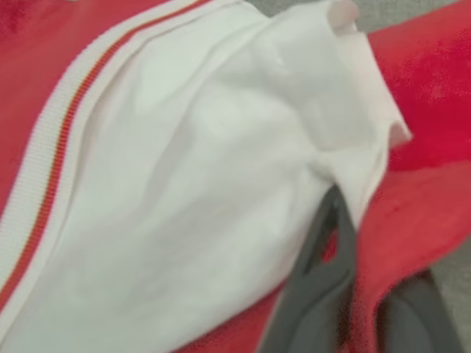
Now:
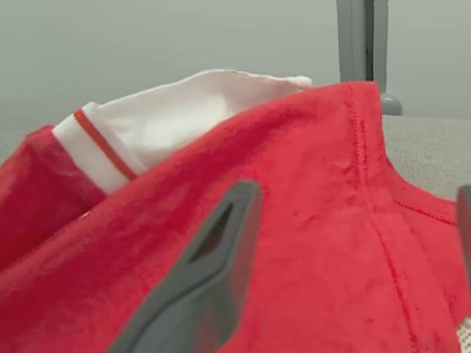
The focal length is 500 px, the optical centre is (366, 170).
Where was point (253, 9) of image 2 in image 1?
out of view
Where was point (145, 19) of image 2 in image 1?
out of view
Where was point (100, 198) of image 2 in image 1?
moved
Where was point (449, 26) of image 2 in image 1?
out of view
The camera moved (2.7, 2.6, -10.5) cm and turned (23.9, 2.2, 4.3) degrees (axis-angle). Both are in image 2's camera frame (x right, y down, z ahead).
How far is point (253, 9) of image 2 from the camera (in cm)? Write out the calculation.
Match in image 1: out of view, so can't triangulate
Estimated depth ≈ 65.0 cm
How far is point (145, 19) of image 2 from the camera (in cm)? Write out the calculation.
Match in image 1: out of view, so can't triangulate
Estimated depth ≈ 67.8 cm
